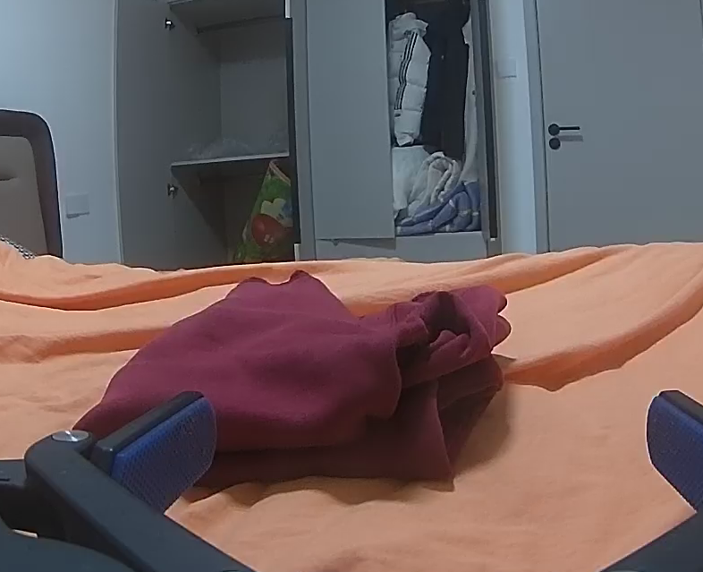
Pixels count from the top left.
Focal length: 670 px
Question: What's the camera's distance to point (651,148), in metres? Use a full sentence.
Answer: Point (651,148) has a depth from the camera of 2.539 m.

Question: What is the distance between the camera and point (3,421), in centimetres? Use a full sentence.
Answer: The camera sees point (3,421) at a depth of 37.0 cm.

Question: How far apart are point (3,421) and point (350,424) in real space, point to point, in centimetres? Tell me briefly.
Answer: Straight-line distance, point (3,421) to point (350,424): 23.6 cm.

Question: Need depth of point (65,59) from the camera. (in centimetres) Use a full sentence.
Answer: The distance between the lens and point (65,59) is 239.2 cm.

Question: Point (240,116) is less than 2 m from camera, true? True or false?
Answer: false

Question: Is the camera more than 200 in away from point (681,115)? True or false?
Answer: false

